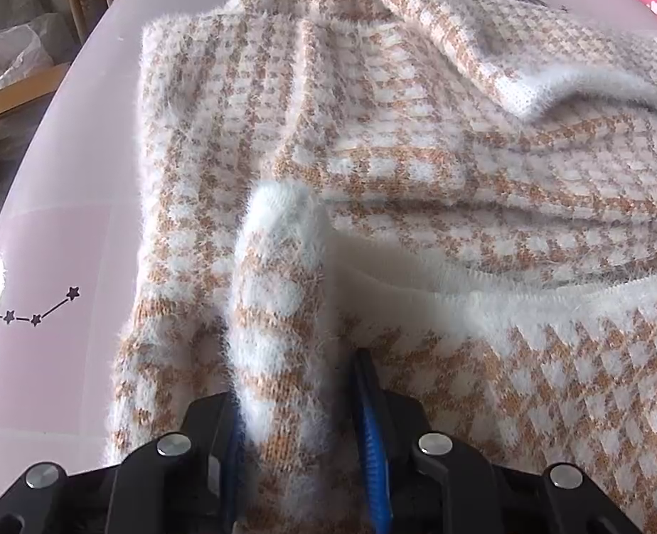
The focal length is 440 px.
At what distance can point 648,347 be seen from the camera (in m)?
0.118

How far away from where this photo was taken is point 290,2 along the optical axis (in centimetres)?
21.1

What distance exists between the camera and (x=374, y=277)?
0.133 metres

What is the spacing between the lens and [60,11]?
1.114m

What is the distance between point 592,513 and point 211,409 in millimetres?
79

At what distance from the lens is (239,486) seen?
0.279ft

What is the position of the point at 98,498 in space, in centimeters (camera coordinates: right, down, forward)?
(-4.1, 4.3, 6.3)

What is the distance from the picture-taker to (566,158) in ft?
0.514

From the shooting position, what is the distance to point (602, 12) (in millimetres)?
336

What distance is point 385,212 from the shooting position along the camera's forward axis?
0.481 feet

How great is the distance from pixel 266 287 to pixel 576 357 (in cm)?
9.7

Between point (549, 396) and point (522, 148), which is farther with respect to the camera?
point (522, 148)

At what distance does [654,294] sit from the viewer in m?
0.128

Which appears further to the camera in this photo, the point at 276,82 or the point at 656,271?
the point at 276,82

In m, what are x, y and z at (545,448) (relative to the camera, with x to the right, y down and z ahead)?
(0.063, 0.052, 0.107)

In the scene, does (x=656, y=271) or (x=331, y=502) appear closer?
(x=331, y=502)

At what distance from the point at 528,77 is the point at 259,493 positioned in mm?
178

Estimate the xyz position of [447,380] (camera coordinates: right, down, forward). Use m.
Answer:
(0.034, 0.033, 0.120)

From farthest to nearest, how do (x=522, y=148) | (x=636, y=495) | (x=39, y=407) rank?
1. (x=522, y=148)
2. (x=39, y=407)
3. (x=636, y=495)

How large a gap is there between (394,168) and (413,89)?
2.05 inches

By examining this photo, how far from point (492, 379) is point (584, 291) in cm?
5.0

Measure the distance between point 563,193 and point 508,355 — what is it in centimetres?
6.9

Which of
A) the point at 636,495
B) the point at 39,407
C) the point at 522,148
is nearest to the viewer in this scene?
the point at 636,495
